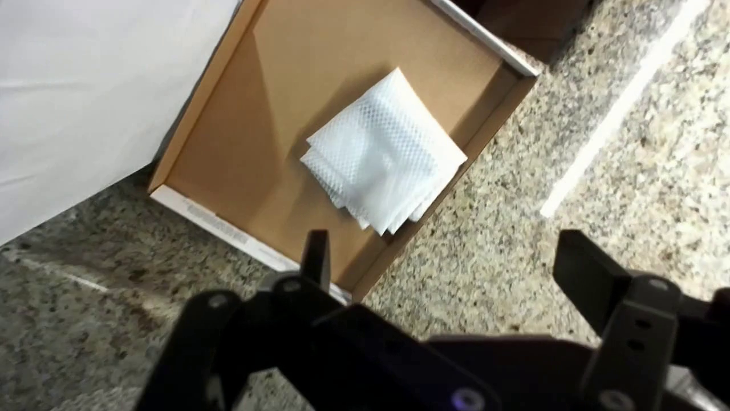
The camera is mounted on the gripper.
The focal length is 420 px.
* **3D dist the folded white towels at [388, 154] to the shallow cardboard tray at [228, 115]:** 21.3cm
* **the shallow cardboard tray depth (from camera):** 54.2cm
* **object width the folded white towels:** 17.4cm
